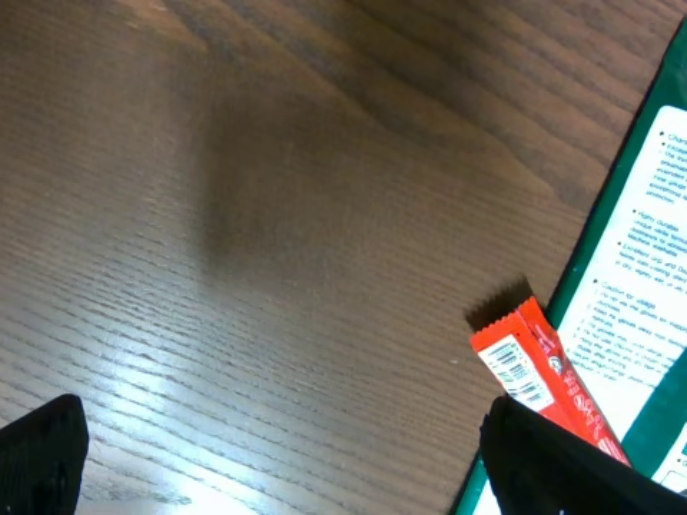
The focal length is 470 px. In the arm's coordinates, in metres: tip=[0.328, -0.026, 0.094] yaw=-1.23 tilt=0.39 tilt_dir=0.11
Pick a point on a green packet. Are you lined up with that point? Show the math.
Green packet: at (641, 309)
Where the gripper would land: (257, 319)
Offset right in the image ≈ 0.161 m
Offset up in the image ≈ 0.006 m
Image right, in the arm's axes = (cos(yaw), sin(yaw)) = (cos(-1.23), sin(-1.23)) = (0.334, -0.942)
Image up, in the arm's axes = (-sin(yaw), cos(yaw)) = (0.942, 0.334)
Move = offset right × image right + offset up × image up = 0.161 × (0.334, -0.942) + 0.006 × (0.942, 0.334) = (0.059, -0.150) m
Goal = tip + move = (0.328, -0.026) + (0.059, -0.150) = (0.387, -0.176) m
Length of the move = √(0.059² + (-0.150)²) = 0.161 m
Lined up (within 0.02 m)? 0.161 ≥ 0.02, so no
